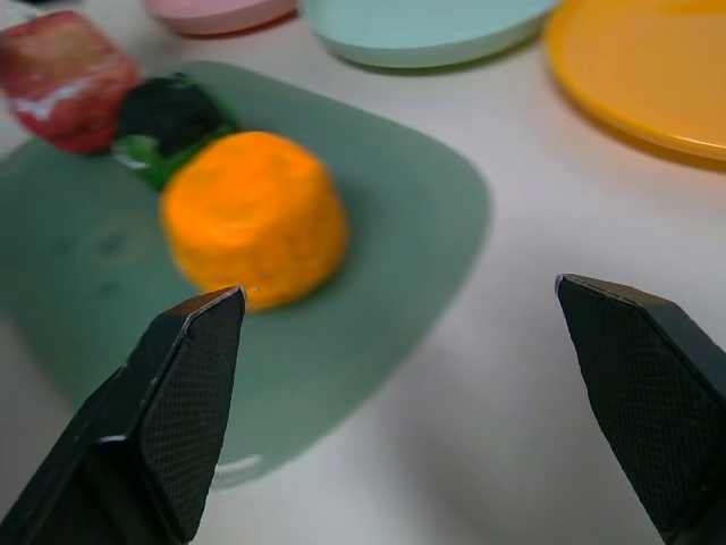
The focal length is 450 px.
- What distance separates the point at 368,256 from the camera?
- 20.4 centimetres.
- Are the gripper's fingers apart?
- Yes, there is a wide gap between the two fingers.
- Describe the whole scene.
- Two dark gripper fingers reach over a white surface, with a muted green, rounded tray or plate on the left. A lumpy orange object, a dark green one and a red one sit in a row on or by it. Parts of pink, pale aqua and yellow-orange plate-like items show along the top.
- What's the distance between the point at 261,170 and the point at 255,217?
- 2.2 centimetres.
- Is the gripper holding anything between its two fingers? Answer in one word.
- No
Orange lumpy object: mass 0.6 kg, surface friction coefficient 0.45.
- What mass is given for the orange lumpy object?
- The mass given for it is 0.6 kg.
